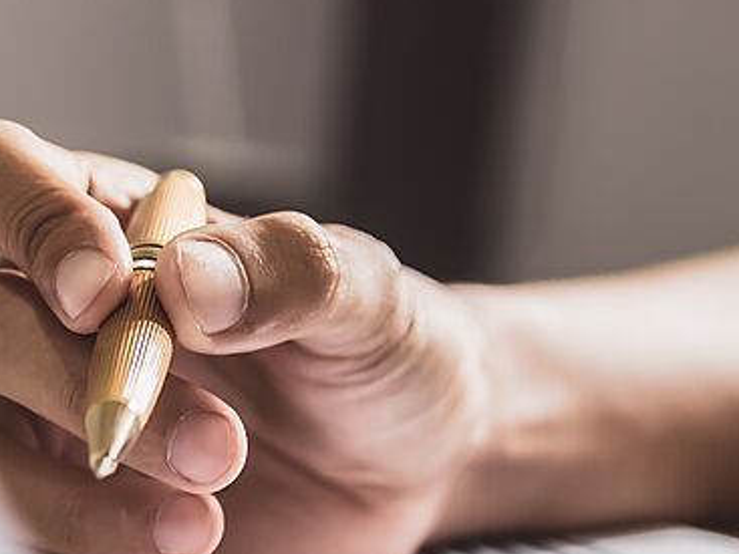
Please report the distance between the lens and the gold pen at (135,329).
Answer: about 68.6 centimetres
